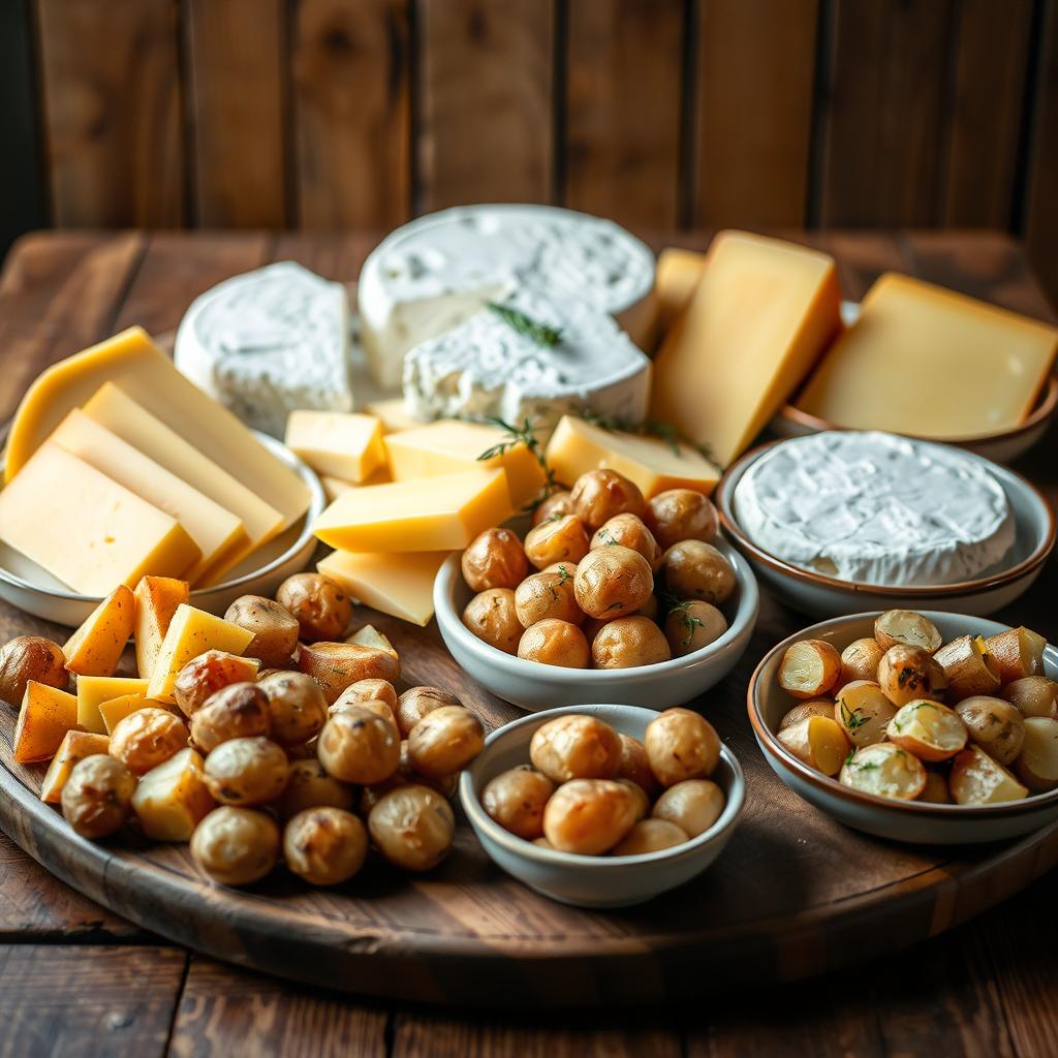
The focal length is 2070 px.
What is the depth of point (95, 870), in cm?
80.8
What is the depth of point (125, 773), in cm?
81.3
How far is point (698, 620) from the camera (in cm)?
89.2
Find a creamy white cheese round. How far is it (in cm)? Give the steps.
Pixel: (875, 509)
Endpoints: (736, 492), (1013, 524)
Span in pixels = √((1013 − 736)² + (524 − 492)²) = 279 px
Physical span ≈ 13.2 cm
Depth = focal length × physical span / span in pixels = 2070 × 13.2 / 279 = 97.9 cm
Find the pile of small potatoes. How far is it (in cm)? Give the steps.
Pixel: (602, 578)
Endpoints: (467, 605), (729, 563)
Span in pixels = √((729 − 467)² + (605 − 563)²) = 265 px
Physical span ≈ 11.6 cm
Depth = focal length × physical span / span in pixels = 2070 × 11.6 / 265 = 90.6 cm
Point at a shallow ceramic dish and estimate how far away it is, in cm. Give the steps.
Pixel: (596, 680)
Endpoints: (453, 655), (745, 649)
Span in pixels = √((745 − 453)² + (655 − 649)²) = 292 px
Physical span ≈ 12.4 cm
Depth = focal length × physical span / span in pixels = 2070 × 12.4 / 292 = 87.9 cm
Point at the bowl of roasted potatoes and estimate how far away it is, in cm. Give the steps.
Pixel: (603, 800)
Endpoints: (464, 804), (743, 798)
Span in pixels = √((743 − 464)² + (804 − 798)²) = 279 px
Physical span ≈ 10.7 cm
Depth = focal length × physical span / span in pixels = 2070 × 10.7 / 279 = 79.4 cm
